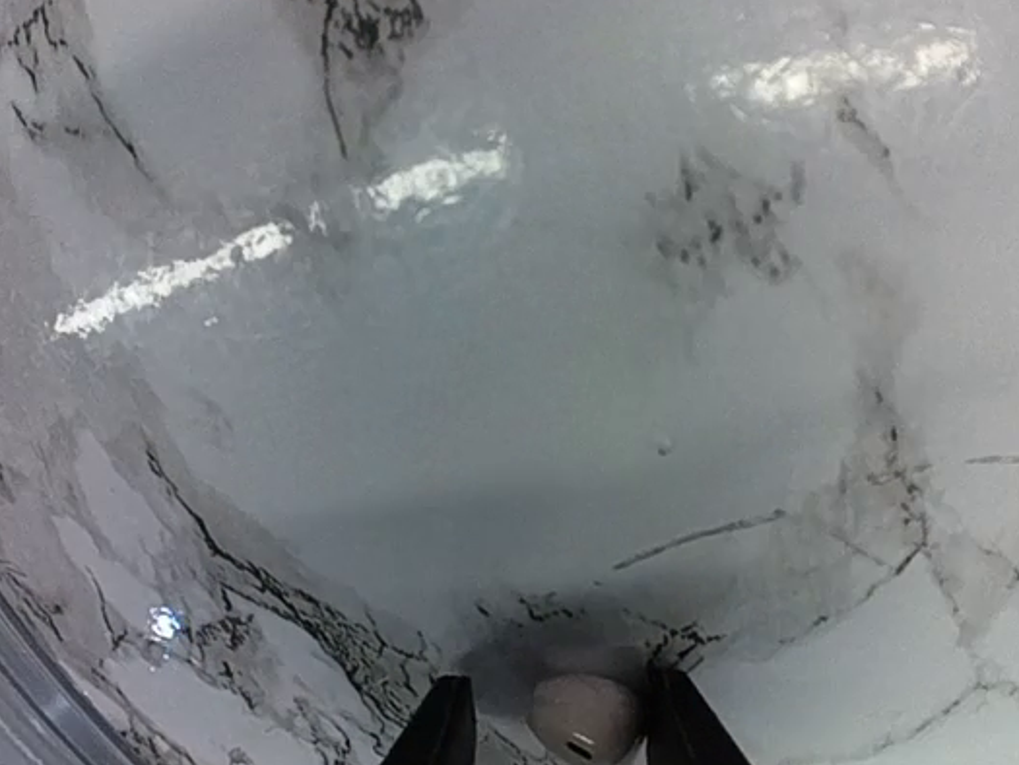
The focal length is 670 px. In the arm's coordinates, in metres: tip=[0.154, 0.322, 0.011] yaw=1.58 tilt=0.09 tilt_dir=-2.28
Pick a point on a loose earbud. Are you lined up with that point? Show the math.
Loose earbud: pixel (583, 721)
Going straight down, the gripper lands at: (563, 705)
Error right in the picture ~ 0.003 m
Error up in the picture ~ 0.004 m
Picture right, in the arm's axes = (cos(yaw), sin(yaw)) = (cos(1.58), sin(1.58)) = (-0.009, 1.000)
Picture up, in the arm's axes = (-sin(yaw), cos(yaw)) = (-1.000, -0.009)
Move = error right * picture right + error up * picture up = 0.003 * (-0.009, 1.000) + 0.004 * (-1.000, -0.009) = (-0.004, 0.003) m
Goal = tip + move = (0.154, 0.322) + (-0.004, 0.003) = (0.150, 0.325) m
Length of the move = sqrt((-0.004)**2 + 0.003**2) = 0.005 m
Lined up (within 0.02 m)? 0.005 < 0.02, so yes
